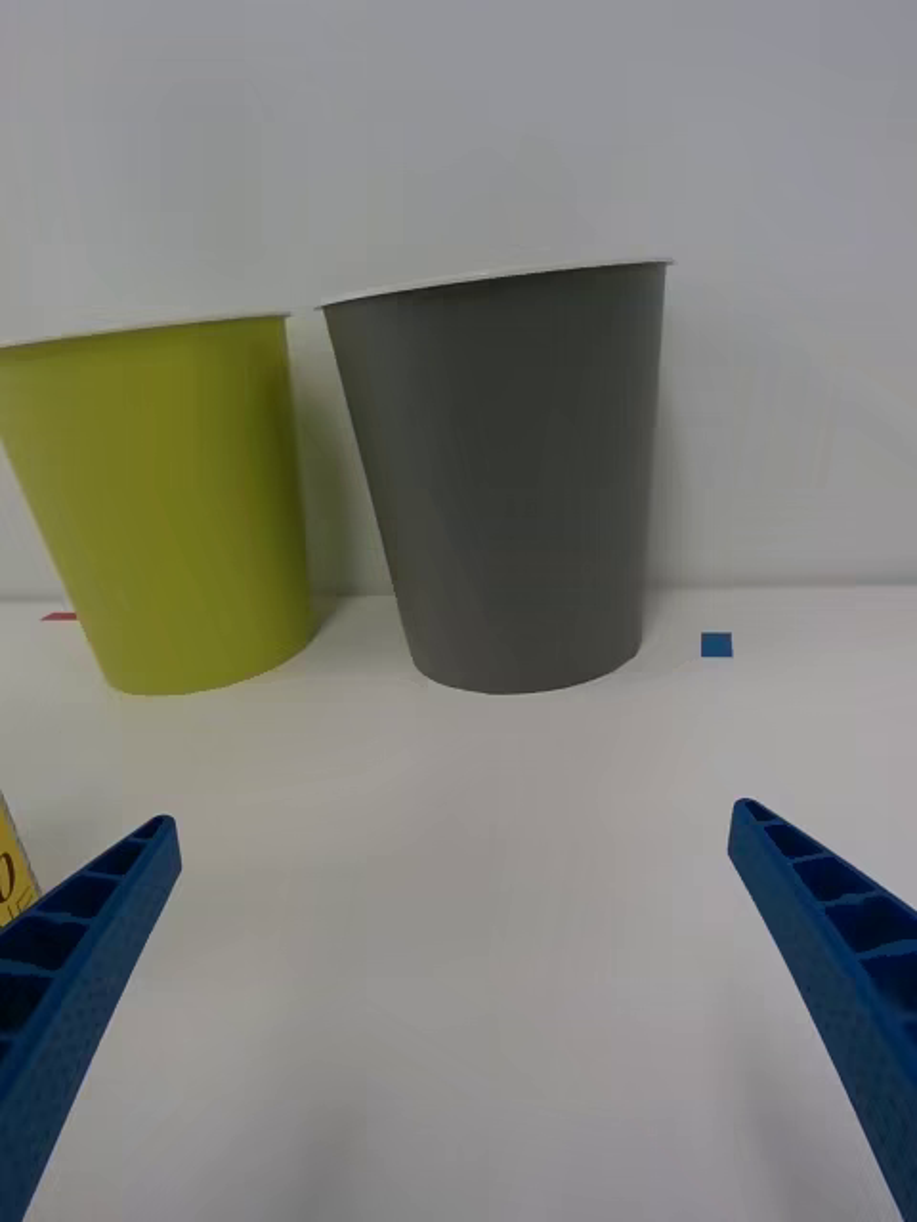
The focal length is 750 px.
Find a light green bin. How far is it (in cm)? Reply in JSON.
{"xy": [170, 499], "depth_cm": 44.9}
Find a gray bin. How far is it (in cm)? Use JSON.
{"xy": [507, 464], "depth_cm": 38.4}
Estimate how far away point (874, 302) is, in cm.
47.2
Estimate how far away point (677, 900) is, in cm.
27.7
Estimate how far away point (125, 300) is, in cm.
59.0
